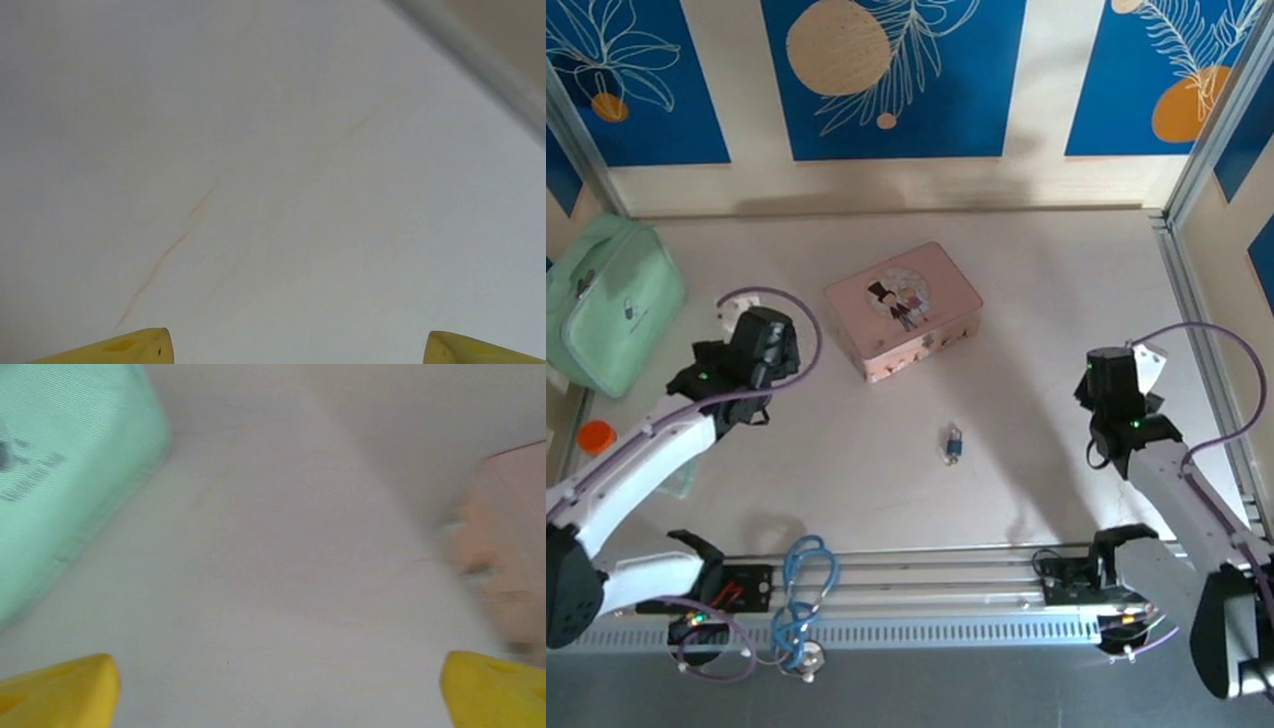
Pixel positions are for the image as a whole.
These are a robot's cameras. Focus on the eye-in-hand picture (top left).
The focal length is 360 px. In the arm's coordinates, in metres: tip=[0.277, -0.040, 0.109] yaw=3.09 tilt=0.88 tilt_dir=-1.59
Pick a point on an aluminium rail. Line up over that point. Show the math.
Aluminium rail: at (499, 80)
Where the gripper would land: (305, 363)
Error right in the picture ≈ 0.140 m
Error up in the picture ≈ 0.191 m
Picture right, in the arm's axes = (cos(yaw), sin(yaw)) = (cos(3.09), sin(3.09)) = (-0.999, 0.052)
Picture up, in the arm's axes = (-sin(yaw), cos(yaw)) = (-0.052, -0.999)
Move = error right × picture right + error up × picture up = 0.140 × (-0.999, 0.052) + 0.191 × (-0.052, -0.999) = (-0.150, -0.184) m
Target = tip + move = (0.277, -0.040) + (-0.150, -0.184) = (0.127, -0.224) m
Length of the move = √((-0.150)² + (-0.184)²) = 0.237 m
Lined up already (within 0.02 m)? 0.237 ≥ 0.02, so no
